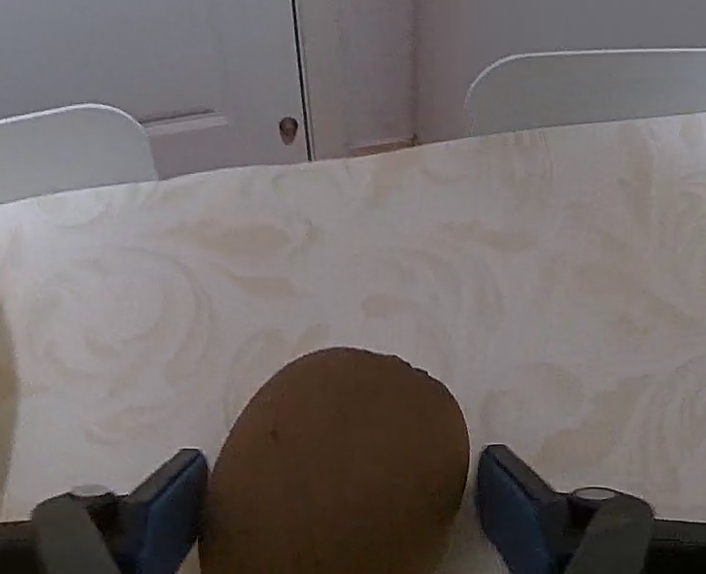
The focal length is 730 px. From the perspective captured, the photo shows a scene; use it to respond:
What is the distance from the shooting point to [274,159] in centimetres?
130.3

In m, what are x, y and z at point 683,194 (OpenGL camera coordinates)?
(0.112, 0.032, -0.228)

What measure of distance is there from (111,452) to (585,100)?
0.612ft

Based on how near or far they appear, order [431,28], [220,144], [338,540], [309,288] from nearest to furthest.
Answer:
1. [338,540]
2. [309,288]
3. [431,28]
4. [220,144]

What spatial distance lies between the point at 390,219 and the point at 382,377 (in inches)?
3.56

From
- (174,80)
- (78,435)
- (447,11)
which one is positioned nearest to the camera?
(78,435)

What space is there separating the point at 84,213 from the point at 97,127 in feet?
0.10

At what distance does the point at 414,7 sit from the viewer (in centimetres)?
111.5

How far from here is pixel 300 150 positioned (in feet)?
4.25

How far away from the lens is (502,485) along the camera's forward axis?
0.13m

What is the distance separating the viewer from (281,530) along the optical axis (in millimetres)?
121

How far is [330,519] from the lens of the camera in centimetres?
12.2

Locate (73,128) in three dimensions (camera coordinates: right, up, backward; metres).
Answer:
(-0.089, 0.051, -0.215)

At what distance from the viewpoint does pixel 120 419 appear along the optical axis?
17.8cm

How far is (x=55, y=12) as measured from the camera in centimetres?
101.4

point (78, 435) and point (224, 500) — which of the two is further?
point (78, 435)

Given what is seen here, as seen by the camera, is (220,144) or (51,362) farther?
(220,144)

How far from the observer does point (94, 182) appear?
0.23 m

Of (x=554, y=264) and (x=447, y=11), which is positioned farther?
(x=447, y=11)

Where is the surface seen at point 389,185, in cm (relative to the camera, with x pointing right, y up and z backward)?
(1.2, 3.2, -23.2)

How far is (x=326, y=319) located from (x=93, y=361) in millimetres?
66

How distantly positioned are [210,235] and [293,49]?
3.274 ft

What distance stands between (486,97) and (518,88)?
0.038 ft
